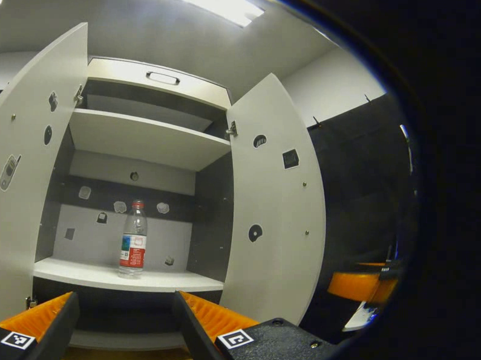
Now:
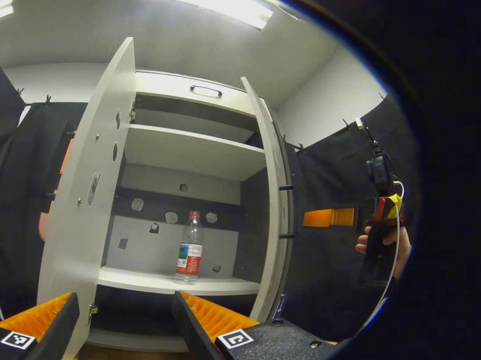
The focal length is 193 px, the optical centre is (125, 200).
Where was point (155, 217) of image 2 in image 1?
[103, 206]
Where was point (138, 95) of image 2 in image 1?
[89, 80]
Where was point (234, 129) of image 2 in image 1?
[192, 118]
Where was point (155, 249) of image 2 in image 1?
[103, 240]
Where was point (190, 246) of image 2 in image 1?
[132, 237]
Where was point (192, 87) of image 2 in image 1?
[149, 74]
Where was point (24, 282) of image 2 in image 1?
out of view
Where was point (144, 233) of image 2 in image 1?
[92, 223]
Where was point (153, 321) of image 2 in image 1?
[105, 316]
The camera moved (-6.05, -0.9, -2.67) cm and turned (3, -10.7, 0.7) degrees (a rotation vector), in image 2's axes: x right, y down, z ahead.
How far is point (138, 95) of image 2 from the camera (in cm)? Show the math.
Match in image 1: (89, 80)
Lens distortion: too large to triangulate
Depth by eye ≈ 52.8 cm
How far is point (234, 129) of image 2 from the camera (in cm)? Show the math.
Match in image 1: (192, 118)
Lens distortion: too large to triangulate
Depth by eye ≈ 58.7 cm
